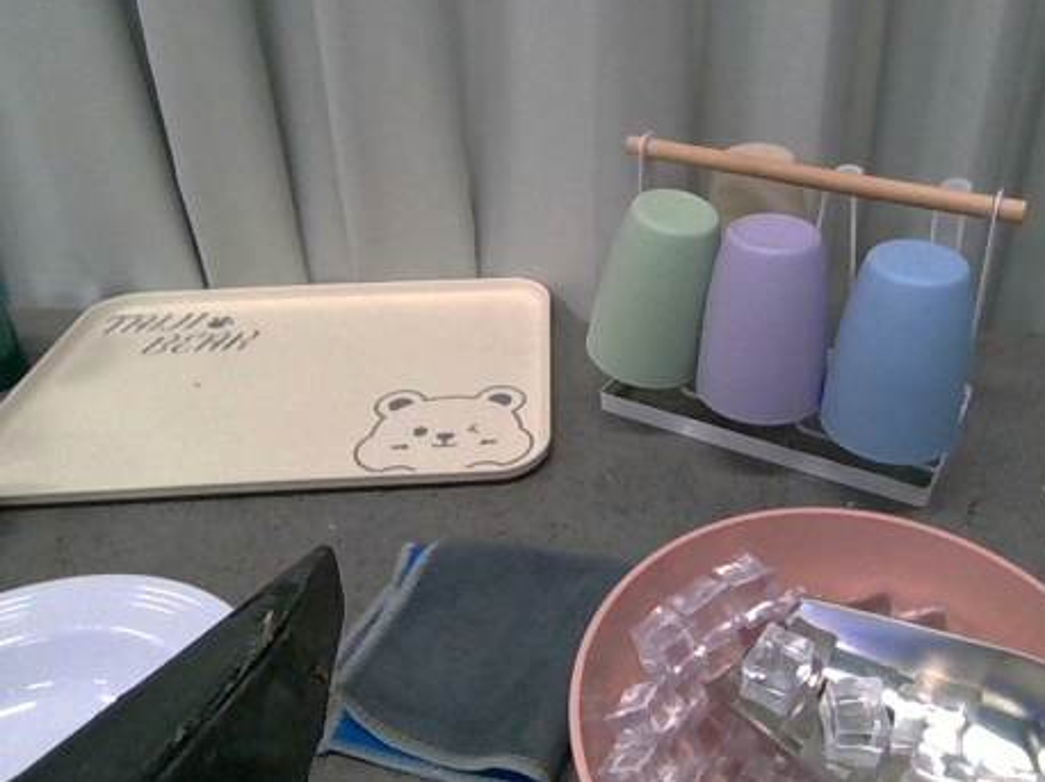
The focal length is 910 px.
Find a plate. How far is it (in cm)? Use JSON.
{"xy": [318, 384], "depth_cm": 66.9}
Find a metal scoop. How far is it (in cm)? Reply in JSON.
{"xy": [1039, 703], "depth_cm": 30.7}
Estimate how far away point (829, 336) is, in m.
0.530
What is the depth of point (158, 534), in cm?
53.6
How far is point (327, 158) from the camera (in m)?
0.720
